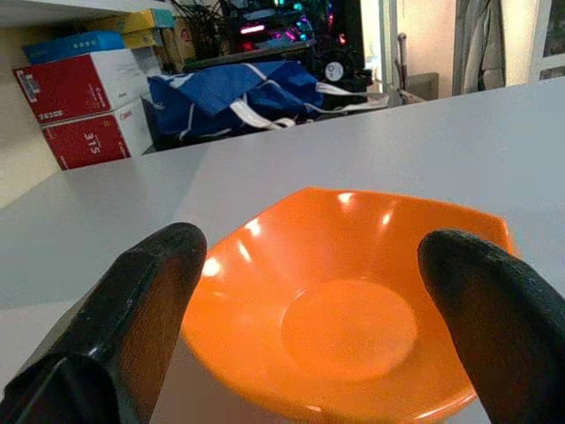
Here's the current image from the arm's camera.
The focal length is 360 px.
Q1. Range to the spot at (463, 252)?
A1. 84 mm

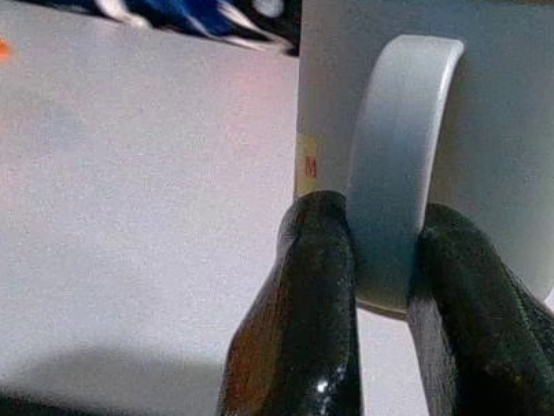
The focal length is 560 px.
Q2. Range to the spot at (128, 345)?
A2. 222 mm

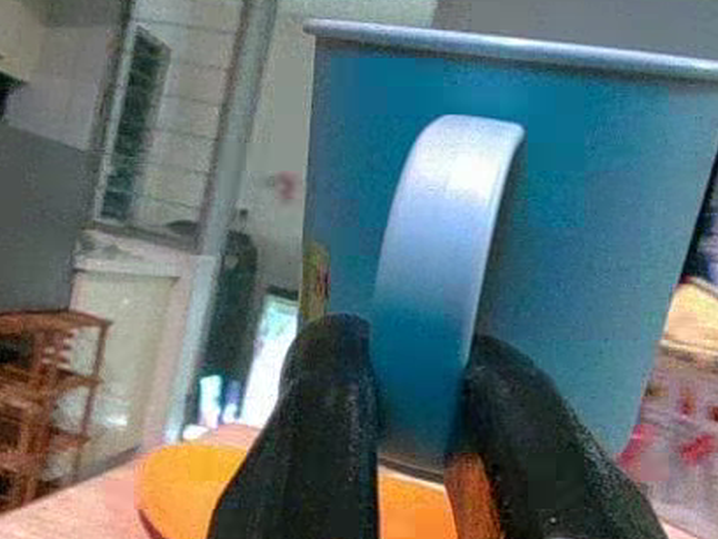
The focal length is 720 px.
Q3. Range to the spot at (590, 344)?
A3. 123 mm

